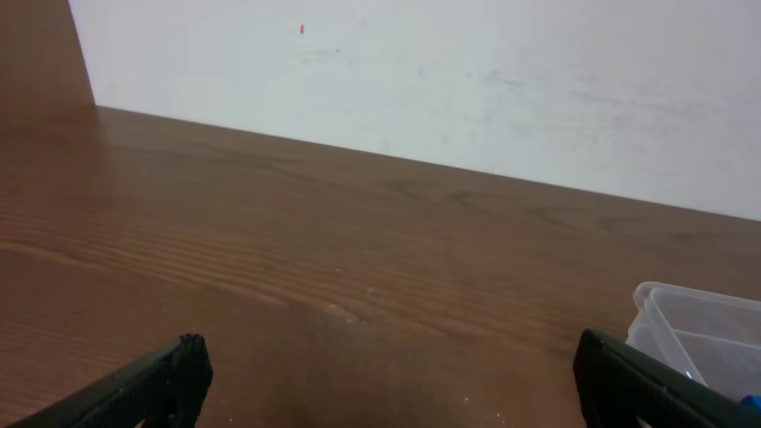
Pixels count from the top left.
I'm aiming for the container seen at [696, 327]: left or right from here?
right

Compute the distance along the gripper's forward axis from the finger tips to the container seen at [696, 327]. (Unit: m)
0.127

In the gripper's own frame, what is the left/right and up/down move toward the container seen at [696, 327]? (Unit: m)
right: 0.210 and down: 0.109

